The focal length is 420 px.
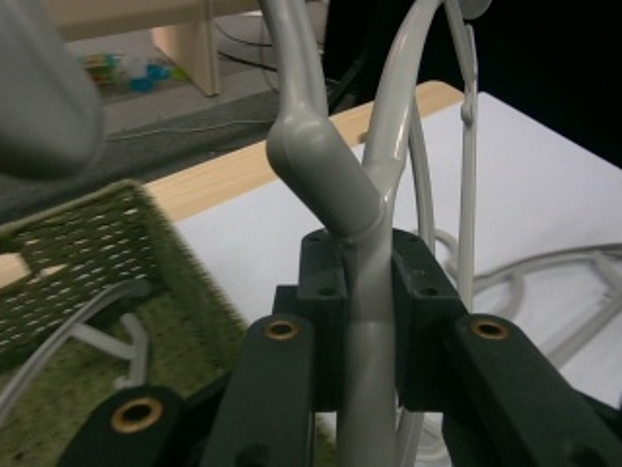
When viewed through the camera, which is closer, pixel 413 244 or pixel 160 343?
pixel 413 244

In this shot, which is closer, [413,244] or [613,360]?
[413,244]

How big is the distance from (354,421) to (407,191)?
1.551 feet

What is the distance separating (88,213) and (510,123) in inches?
24.14

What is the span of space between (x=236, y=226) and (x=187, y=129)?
138.1cm

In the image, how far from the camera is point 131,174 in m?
1.512

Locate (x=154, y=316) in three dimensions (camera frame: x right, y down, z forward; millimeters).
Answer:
(-137, 73, 374)

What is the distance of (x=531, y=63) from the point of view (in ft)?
3.701

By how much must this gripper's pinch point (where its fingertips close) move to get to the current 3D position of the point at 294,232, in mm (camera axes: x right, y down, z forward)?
(-31, -9, 355)

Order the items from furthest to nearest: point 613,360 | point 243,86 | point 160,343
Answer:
point 243,86, point 613,360, point 160,343

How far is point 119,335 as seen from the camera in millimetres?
356

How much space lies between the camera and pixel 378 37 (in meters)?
1.532

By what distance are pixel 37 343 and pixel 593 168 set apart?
2.325ft

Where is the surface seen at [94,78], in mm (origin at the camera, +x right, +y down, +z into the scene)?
(-950, -679, 1872)

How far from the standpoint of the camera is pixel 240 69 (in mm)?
2095

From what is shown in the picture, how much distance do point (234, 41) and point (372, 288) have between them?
2.439 metres

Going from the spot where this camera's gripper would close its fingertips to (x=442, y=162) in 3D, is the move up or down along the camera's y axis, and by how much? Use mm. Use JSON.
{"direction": "up", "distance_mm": 106}

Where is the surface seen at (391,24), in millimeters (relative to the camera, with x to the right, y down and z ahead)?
(286, -738, 1475)

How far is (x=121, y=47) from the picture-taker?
2.079m

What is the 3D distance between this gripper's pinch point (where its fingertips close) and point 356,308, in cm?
2.6

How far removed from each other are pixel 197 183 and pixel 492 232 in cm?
36.7

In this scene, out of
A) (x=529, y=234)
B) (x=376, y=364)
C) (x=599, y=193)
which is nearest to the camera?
(x=376, y=364)

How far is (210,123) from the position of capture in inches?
69.21

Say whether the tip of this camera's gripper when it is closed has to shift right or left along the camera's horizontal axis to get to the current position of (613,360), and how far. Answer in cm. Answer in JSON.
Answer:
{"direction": "right", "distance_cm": 27.8}

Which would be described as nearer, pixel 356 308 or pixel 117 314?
pixel 356 308

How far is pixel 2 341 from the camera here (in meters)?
0.334

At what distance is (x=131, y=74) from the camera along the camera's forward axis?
6.307 ft
